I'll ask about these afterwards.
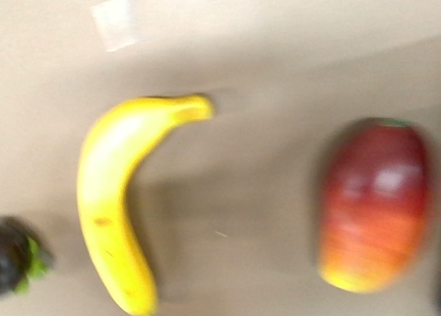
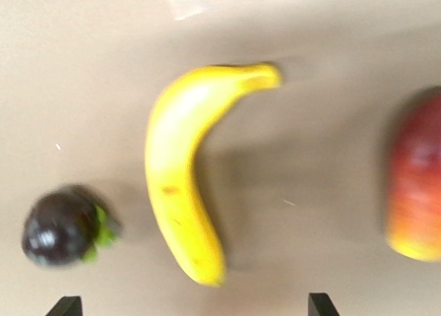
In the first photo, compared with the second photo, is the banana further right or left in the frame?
Left
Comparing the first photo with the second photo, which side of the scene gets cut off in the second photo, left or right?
Right
